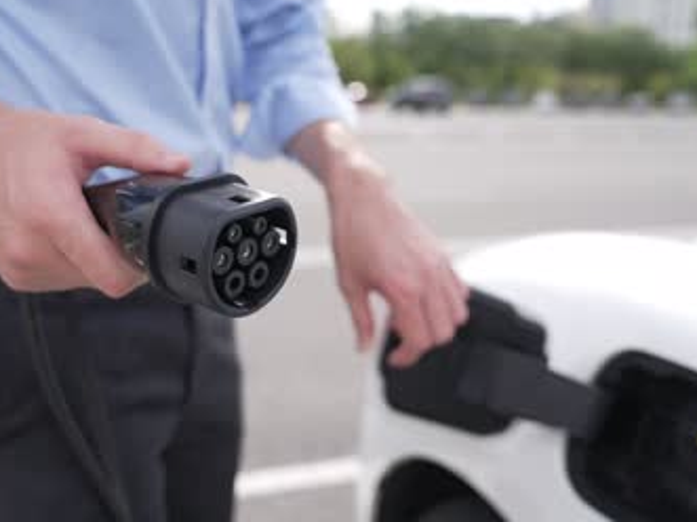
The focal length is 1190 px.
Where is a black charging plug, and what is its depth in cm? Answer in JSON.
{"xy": [203, 236], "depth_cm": 61.9}
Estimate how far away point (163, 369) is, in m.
0.913
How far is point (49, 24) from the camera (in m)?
0.845
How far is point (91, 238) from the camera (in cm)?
65.5
